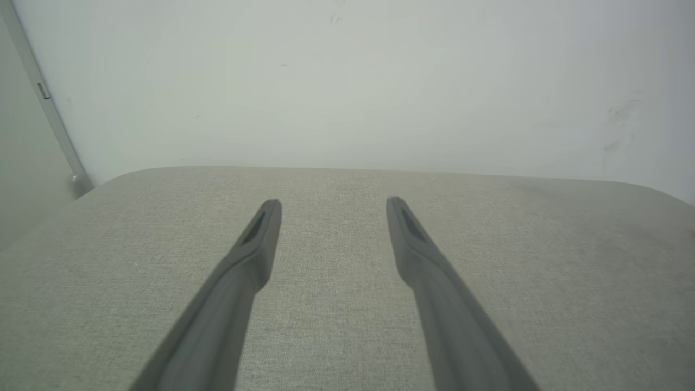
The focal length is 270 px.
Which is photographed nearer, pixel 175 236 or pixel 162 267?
pixel 162 267

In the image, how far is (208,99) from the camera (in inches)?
24.16

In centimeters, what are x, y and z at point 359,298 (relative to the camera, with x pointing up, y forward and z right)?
(-10.4, 24.4, 1.3)

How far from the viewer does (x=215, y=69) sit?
58.2 centimetres

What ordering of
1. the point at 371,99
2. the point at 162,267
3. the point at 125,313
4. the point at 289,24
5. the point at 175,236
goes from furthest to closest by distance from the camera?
the point at 371,99
the point at 289,24
the point at 175,236
the point at 162,267
the point at 125,313

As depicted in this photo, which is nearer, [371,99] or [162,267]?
[162,267]

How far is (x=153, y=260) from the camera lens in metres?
0.273

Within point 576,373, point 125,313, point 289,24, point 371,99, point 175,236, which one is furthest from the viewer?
point 371,99

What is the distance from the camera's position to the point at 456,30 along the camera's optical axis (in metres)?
0.555

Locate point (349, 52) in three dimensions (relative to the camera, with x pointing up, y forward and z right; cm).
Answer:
(28.5, 57.1, 0.9)

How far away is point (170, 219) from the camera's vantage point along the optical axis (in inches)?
13.23

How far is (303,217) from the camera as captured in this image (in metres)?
0.346

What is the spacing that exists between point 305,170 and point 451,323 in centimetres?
45.0

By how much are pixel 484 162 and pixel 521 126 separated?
0.399ft

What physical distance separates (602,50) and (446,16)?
0.383m

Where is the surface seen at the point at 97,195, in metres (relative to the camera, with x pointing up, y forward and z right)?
(-0.016, 0.402, -0.388)

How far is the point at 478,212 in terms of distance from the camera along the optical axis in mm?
376

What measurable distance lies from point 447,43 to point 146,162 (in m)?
0.794

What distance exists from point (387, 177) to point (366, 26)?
325 mm

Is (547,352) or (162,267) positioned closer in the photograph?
(547,352)

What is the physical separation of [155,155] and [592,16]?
1.078 meters

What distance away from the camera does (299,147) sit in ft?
2.210

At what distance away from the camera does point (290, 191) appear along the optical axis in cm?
40.9
